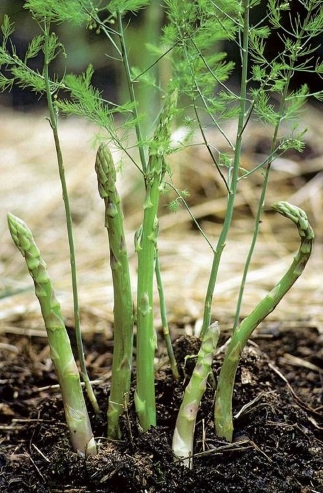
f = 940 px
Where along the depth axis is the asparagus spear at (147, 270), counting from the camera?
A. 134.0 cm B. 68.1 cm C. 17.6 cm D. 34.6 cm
B
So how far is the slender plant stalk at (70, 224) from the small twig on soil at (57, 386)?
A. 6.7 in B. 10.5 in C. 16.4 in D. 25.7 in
B
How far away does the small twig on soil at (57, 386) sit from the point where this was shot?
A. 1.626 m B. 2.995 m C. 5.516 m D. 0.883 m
D
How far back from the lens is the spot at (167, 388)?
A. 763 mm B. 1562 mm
A
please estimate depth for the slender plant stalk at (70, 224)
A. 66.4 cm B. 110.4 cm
A
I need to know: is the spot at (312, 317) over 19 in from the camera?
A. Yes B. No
A
